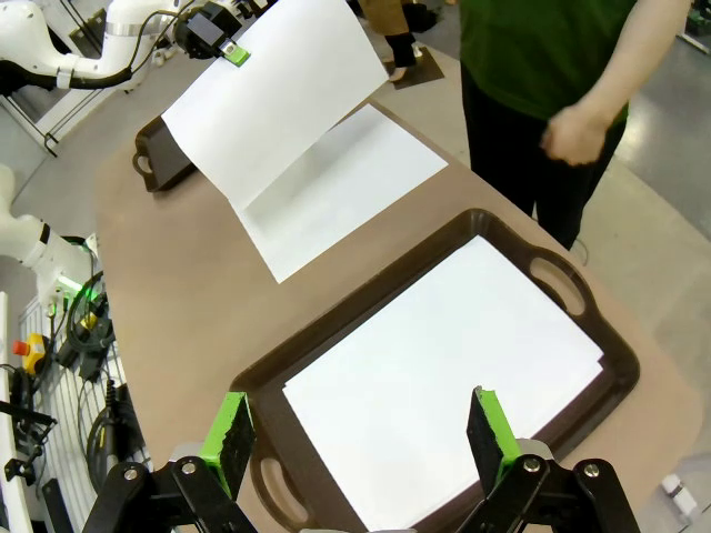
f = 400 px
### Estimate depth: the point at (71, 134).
352 cm.

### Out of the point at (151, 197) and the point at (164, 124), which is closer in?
The point at (151, 197).

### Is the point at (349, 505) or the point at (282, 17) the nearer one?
The point at (349, 505).

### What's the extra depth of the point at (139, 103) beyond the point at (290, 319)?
264 cm.

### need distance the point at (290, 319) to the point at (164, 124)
67 cm.

